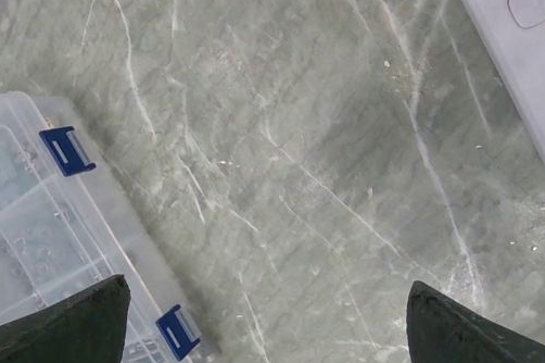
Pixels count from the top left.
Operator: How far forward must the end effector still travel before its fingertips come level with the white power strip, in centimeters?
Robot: 8.6 cm
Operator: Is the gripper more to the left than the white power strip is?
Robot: yes
